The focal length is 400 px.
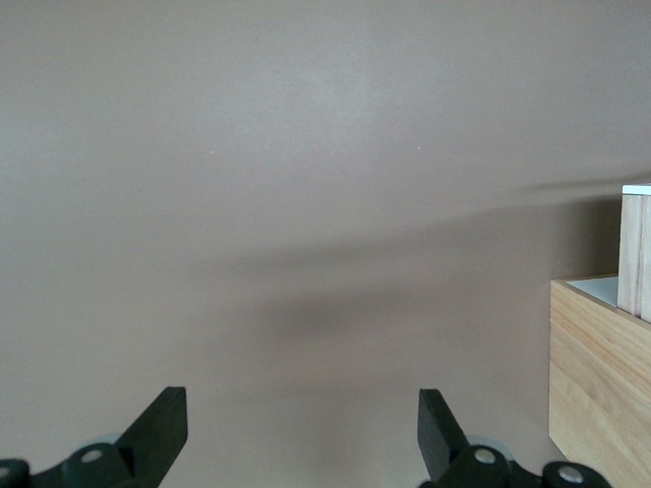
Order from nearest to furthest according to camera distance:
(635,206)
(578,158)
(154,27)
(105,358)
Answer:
(635,206)
(154,27)
(578,158)
(105,358)

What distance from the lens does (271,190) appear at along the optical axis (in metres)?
0.53

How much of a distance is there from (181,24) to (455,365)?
1.942 feet

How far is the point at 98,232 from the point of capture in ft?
1.77

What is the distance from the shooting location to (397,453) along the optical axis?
619mm

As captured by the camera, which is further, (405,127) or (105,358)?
(105,358)

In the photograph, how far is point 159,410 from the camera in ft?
0.43

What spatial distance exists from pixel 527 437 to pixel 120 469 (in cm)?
67.7

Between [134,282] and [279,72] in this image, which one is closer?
[279,72]

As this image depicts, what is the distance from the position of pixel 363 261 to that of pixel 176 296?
271mm

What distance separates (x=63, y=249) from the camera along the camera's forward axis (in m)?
0.55

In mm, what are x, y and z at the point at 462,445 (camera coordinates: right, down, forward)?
(38, 57, 113)

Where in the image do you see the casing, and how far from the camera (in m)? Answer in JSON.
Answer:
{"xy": [600, 387], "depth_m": 0.472}

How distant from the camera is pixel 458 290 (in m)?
0.56

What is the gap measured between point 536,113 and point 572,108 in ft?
0.15

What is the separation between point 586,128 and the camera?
1.677 feet

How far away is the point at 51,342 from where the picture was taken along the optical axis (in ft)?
1.89

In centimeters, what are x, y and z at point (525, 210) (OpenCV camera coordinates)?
(26.9, -5.1, 53.6)
